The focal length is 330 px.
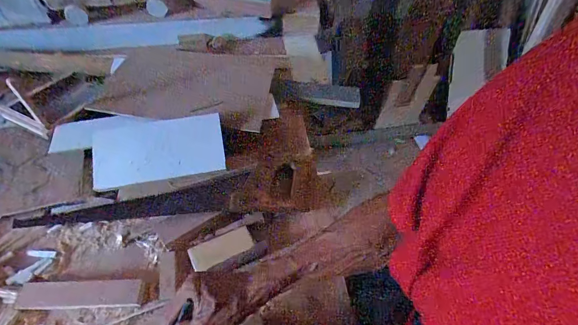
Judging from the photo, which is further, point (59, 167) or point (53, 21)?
point (53, 21)

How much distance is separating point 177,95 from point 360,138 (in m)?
0.53

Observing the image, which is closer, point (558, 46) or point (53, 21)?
point (558, 46)

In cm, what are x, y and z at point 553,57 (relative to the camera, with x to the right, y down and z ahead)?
(20.3, -8.1, 25.0)

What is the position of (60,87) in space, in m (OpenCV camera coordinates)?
(-0.537, -0.176, 0.765)

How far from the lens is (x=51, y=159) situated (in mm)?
606

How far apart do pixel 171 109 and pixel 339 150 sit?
0.52 m

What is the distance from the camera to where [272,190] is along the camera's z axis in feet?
1.96

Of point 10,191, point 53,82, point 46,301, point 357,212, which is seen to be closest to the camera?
point 357,212

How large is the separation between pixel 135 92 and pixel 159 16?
0.21 meters

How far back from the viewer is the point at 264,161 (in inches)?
24.38

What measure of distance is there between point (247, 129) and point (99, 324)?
1.275 ft

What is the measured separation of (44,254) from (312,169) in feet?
1.55

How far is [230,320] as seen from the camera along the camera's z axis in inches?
14.69

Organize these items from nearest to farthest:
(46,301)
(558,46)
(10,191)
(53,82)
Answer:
(558,46), (46,301), (10,191), (53,82)

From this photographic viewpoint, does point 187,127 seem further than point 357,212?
Yes

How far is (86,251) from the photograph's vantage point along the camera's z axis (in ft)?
1.76

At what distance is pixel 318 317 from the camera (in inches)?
15.02

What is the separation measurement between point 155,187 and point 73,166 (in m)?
0.16

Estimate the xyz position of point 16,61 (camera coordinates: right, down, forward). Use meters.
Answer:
(-0.690, -0.256, 0.822)

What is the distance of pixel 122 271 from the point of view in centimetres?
52.3

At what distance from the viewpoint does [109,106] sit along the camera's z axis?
815 mm

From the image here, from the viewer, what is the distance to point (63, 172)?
0.59 metres
